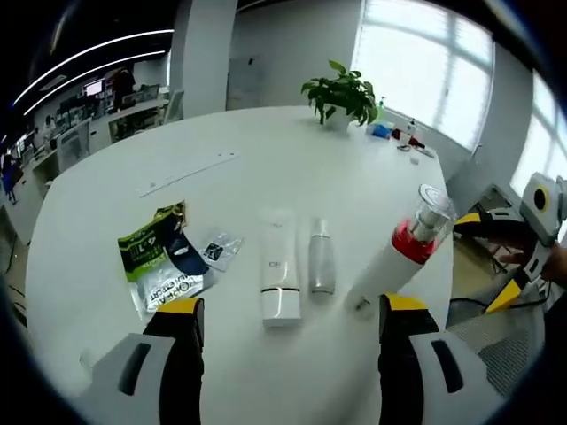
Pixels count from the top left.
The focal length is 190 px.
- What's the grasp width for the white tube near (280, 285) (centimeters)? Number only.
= 4
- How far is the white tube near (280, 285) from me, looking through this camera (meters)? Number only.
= 0.19
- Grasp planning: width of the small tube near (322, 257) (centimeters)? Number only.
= 3
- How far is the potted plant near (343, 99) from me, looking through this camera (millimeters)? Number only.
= 703
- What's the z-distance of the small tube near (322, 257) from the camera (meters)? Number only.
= 0.23
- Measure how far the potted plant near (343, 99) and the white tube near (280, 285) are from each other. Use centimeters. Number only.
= 82
